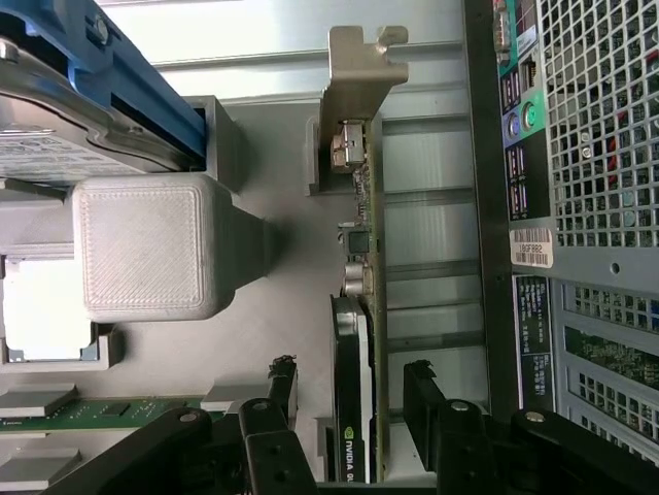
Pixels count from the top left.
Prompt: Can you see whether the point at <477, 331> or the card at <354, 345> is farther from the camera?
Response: the point at <477, 331>

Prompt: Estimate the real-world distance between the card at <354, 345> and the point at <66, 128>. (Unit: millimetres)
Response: 110 millimetres

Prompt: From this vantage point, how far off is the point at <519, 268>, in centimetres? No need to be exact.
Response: 20 centimetres

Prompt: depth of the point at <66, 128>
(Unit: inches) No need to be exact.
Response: 4 inches

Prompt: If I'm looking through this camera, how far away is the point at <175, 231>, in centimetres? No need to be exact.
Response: 8 centimetres

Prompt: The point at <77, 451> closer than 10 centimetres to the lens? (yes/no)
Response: no

